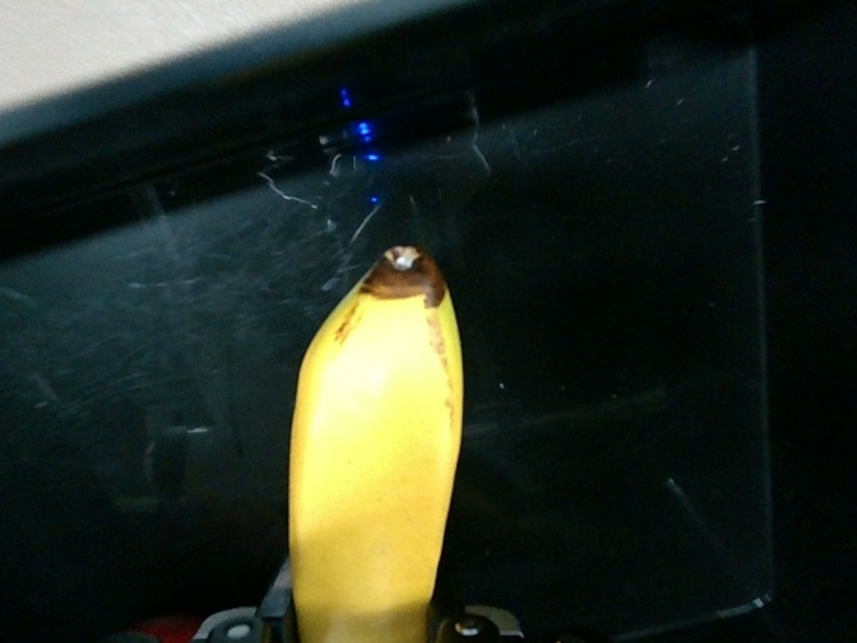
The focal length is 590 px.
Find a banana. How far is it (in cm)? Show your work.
Location: (376, 431)
Edge pixels: (291, 478), (451, 486)
Size in the image = √((451 - 291)² + (486 - 478)²) = 160 px
Actual size ≈ 3.3 cm
Depth = focal length · actual size / size in the image = 590 · 3.3 / 160 = 12.2 cm
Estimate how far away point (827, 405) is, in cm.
17.5
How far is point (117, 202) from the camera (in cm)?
16.5
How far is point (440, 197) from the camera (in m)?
0.167
